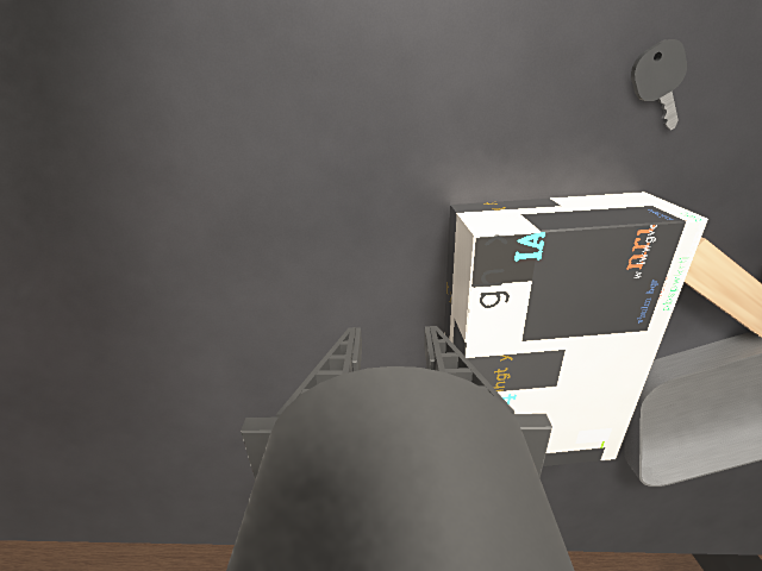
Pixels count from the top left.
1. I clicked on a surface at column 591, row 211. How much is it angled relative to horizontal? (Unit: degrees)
90 degrees
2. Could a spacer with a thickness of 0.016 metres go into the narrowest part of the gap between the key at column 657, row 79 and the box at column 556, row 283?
yes
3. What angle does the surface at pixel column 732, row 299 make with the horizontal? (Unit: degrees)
0 degrees
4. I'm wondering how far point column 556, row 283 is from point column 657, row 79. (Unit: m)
0.114 metres
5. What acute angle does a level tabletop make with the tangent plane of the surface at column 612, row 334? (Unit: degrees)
0 degrees
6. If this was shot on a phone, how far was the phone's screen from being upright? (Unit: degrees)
60 degrees
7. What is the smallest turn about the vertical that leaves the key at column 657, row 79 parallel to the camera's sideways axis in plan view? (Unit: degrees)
58 degrees
